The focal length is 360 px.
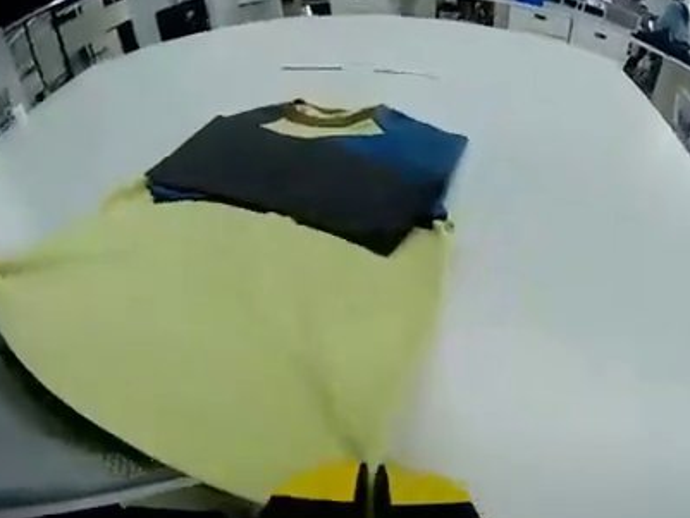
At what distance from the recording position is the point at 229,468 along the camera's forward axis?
11.8 cm

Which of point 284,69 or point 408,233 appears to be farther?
point 284,69

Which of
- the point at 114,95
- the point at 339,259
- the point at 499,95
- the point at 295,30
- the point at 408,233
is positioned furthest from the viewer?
the point at 295,30

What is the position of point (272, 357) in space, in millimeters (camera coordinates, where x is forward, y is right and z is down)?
(163, -34, 46)

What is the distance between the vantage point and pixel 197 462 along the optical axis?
11.9cm

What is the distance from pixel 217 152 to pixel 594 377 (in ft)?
1.320

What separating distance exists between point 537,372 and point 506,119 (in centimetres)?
34.5

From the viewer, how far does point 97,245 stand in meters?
0.241

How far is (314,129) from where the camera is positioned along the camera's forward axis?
15.39 inches

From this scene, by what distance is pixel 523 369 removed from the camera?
7.36 inches

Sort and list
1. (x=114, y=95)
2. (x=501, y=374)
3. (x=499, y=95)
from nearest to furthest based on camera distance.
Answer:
(x=501, y=374) < (x=499, y=95) < (x=114, y=95)

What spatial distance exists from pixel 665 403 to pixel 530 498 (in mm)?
120

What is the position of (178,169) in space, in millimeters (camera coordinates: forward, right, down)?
(354, -180, -99)

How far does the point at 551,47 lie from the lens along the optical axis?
743mm

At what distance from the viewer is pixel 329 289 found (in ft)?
0.672

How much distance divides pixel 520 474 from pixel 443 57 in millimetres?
683

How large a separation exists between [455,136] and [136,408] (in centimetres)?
36.9

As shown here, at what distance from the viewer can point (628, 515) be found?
4.46 inches

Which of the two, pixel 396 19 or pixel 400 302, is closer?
pixel 400 302

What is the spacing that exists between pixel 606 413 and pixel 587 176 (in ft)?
0.869

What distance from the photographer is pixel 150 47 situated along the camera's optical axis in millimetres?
1238

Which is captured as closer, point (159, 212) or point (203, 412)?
point (203, 412)

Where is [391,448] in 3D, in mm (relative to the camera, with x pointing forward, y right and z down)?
(165, 23, 96)
